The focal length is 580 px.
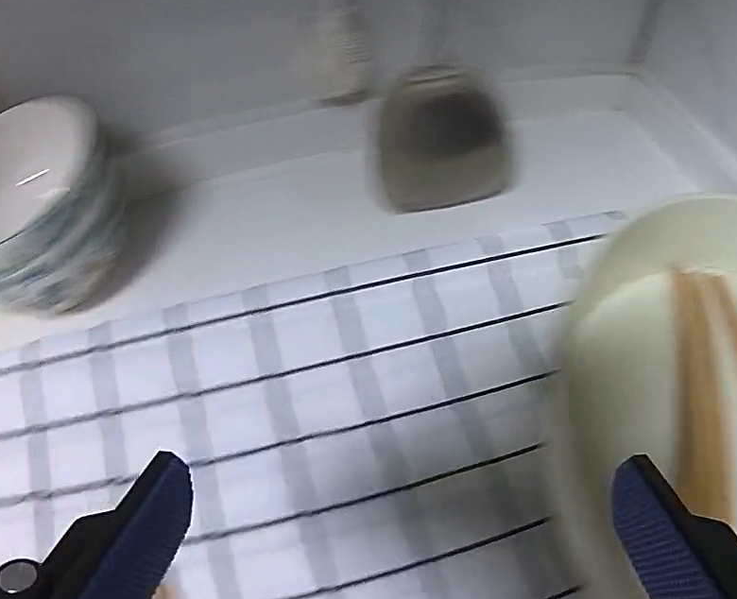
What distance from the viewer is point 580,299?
0.830 ft

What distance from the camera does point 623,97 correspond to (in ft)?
1.53

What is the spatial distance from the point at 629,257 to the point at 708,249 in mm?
70

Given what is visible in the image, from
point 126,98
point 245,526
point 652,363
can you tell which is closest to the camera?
point 245,526

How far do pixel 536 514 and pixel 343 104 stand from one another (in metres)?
0.30

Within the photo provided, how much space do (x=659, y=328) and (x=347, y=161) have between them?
0.812ft

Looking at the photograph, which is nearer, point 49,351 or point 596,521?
point 596,521

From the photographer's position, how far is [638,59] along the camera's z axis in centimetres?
45.1

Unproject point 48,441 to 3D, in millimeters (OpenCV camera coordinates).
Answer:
(-178, 78, 279)

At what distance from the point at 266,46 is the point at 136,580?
1.125 feet

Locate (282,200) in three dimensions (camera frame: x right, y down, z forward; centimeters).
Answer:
(-6.0, -6.8, 39.6)

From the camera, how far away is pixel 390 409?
0.30 meters

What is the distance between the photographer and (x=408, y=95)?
33.1cm

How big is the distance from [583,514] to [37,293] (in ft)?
0.99

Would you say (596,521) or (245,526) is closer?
(596,521)

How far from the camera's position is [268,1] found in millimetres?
326

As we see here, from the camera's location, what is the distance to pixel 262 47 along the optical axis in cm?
35.1

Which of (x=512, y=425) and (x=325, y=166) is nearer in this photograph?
(x=512, y=425)

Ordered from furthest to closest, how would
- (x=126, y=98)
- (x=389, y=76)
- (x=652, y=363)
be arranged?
(x=389, y=76) → (x=126, y=98) → (x=652, y=363)

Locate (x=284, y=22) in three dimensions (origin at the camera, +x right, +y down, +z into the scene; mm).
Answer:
(-56, -178, 341)

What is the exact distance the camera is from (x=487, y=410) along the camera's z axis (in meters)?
0.30

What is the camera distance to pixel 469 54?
1.330 feet

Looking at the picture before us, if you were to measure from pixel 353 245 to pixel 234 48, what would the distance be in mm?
152
